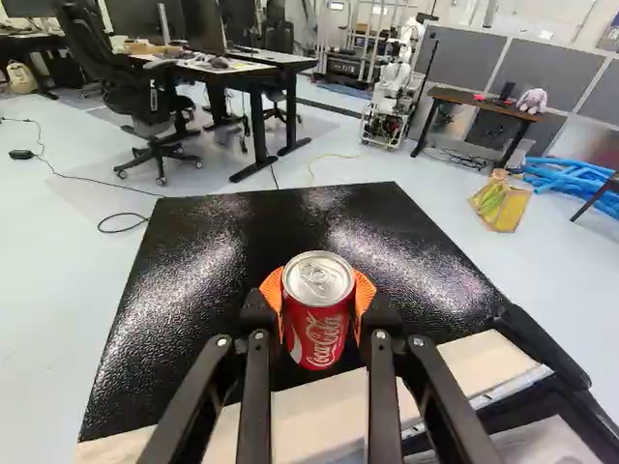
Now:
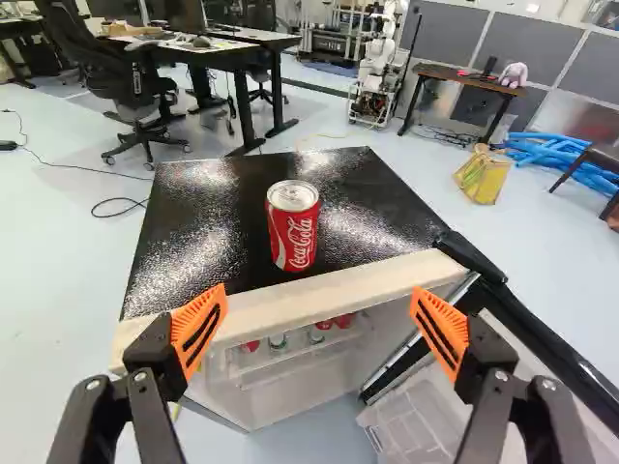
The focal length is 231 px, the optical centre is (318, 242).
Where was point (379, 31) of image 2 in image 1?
[395, 55]
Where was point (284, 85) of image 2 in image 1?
[298, 105]
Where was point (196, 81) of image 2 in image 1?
[213, 99]
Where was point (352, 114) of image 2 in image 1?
[365, 135]
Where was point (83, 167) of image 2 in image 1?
[95, 180]
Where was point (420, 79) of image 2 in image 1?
[435, 102]
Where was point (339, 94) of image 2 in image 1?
[353, 114]
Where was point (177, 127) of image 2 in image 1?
[191, 142]
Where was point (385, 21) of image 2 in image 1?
[402, 46]
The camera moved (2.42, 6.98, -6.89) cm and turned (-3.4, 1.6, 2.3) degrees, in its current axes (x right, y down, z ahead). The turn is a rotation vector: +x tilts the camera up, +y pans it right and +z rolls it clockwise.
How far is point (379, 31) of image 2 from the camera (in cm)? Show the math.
Same point in image 1: (395, 55)
Lens distortion: small
With the camera's turn undone = (395, 55) rotated by (3.4, -1.6, -2.3) degrees = (384, 30)
Disparity in x = 384 - 379 = 5 px, too small to triangulate
Depth by eye ~ 220.8 cm
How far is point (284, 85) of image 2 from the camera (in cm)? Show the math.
Same point in image 1: (298, 105)
Lens distortion: small
With the camera's turn undone = (298, 105) rotated by (3.4, -1.6, -2.3) degrees = (285, 86)
Disparity in x = 285 - 284 = 1 px, too small to triangulate
Depth by eye ~ 380.1 cm
